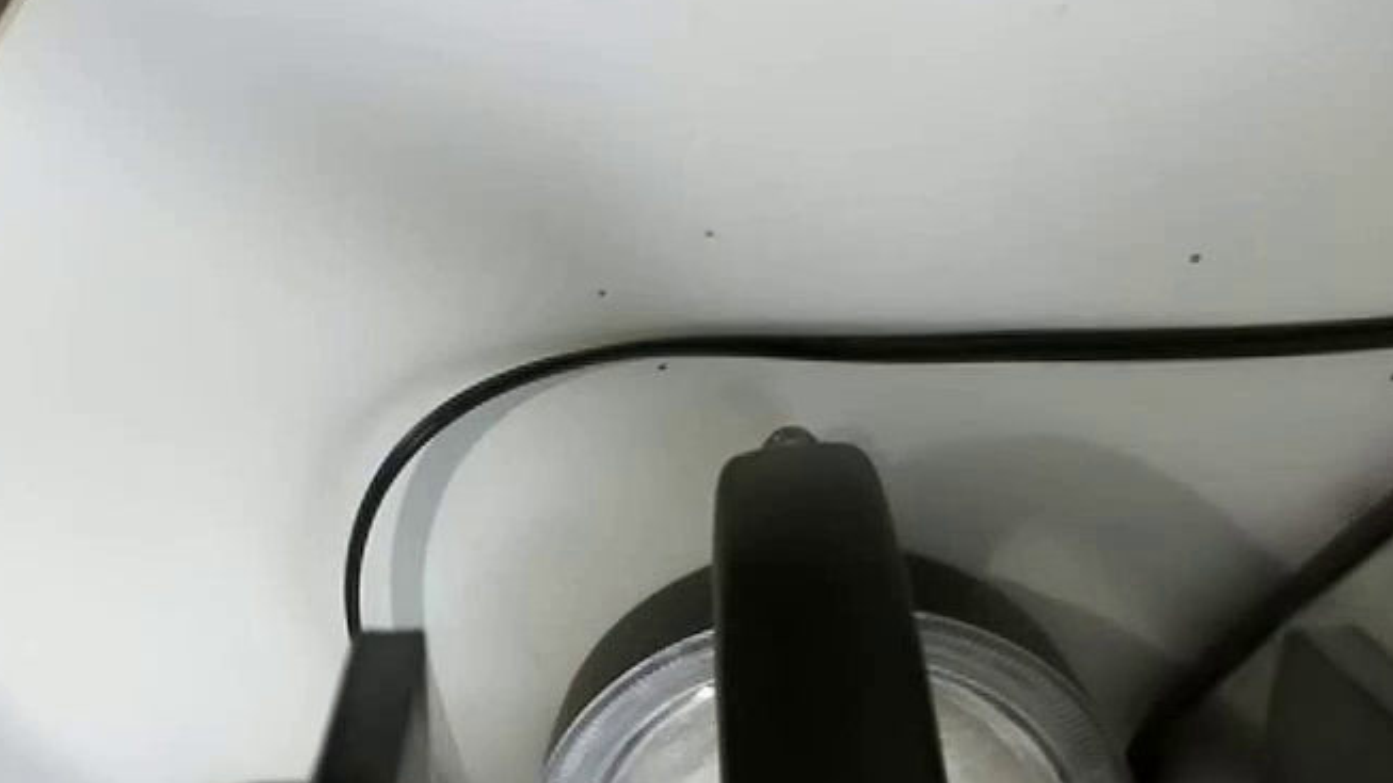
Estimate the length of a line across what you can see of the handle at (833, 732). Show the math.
Real size ≈ 3.5 cm
Edge pixels: (720, 747), (934, 720)
Size in pixels = √((934 - 720)² + (747 - 720)²) = 216 px
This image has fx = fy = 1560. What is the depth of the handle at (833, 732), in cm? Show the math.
Depth = focal length × real size / size in pixels = 1560 × 3.5 / 216 = 25.3 cm
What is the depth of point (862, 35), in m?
0.34
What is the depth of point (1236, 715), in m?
0.39
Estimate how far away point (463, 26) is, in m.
0.34
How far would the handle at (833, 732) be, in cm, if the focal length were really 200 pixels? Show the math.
Depth = focal length × real size / size in pixels = 200 × 3.5 / 216 = 3.2 cm
